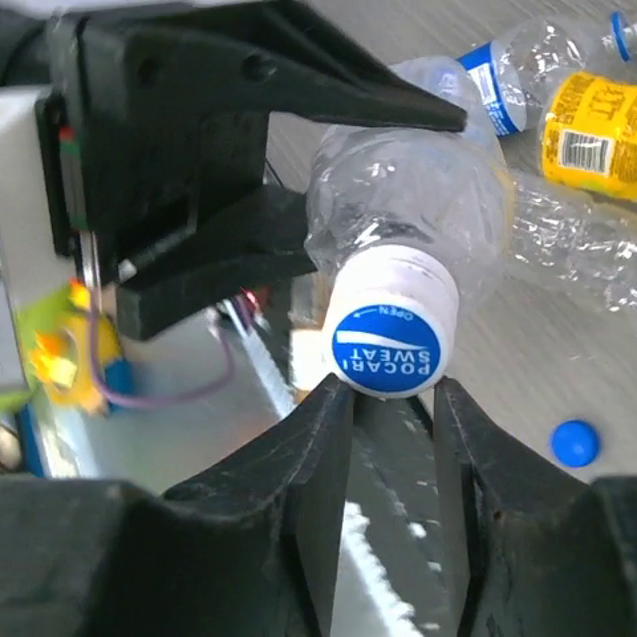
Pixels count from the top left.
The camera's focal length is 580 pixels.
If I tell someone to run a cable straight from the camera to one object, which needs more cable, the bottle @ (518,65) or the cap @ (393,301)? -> The bottle
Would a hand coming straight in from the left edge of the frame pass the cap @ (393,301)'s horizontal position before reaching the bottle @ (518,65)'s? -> Yes
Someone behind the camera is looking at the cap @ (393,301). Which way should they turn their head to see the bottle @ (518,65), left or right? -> Right
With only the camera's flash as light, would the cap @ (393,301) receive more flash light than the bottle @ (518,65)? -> Yes
